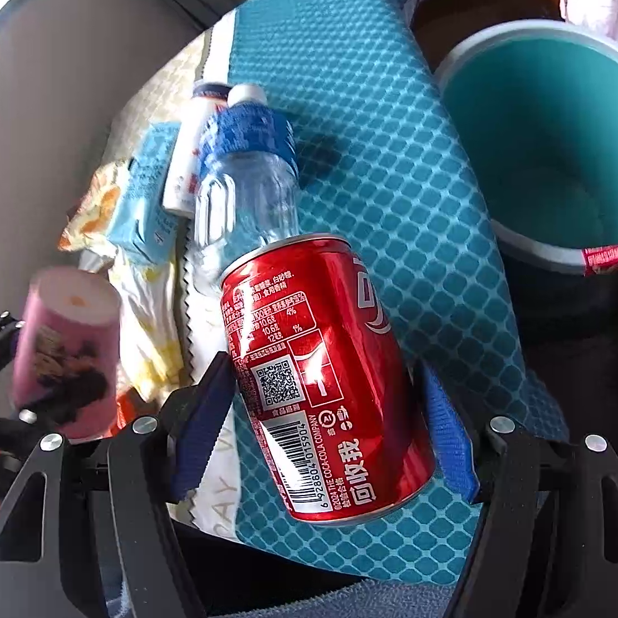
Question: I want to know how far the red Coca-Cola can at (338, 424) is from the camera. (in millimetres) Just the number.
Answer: 95

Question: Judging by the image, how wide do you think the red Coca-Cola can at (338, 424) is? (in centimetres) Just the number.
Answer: 5.4

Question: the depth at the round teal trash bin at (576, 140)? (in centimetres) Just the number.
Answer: 30.5

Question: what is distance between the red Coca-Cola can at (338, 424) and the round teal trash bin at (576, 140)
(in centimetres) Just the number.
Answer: 41.6

